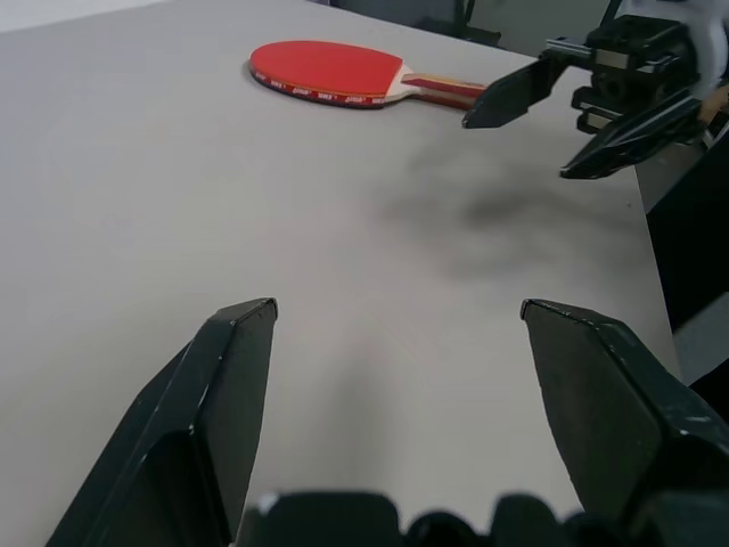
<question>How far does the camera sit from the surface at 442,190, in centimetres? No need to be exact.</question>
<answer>32 cm</answer>
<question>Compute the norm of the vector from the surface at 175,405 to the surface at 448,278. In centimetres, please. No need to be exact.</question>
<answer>20 cm</answer>
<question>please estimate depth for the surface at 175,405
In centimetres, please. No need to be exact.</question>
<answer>6 cm</answer>
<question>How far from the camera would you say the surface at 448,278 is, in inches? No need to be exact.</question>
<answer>10 in</answer>
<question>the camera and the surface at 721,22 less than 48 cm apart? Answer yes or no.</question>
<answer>Yes</answer>
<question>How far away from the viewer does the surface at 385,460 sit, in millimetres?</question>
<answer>163 mm</answer>
